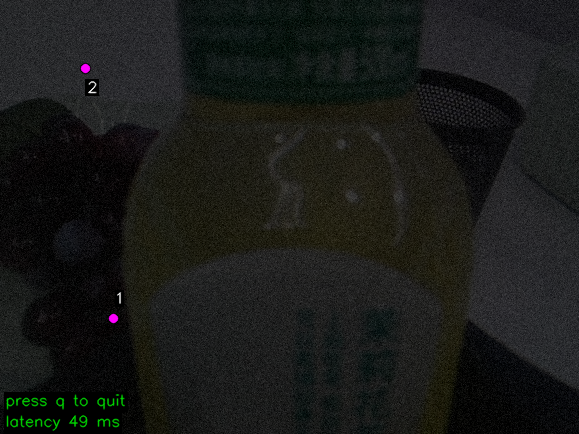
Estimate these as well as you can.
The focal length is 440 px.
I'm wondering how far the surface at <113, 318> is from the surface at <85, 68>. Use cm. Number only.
37.9
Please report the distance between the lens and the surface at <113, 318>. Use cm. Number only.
16.7
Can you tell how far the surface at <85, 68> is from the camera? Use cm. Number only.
46.6
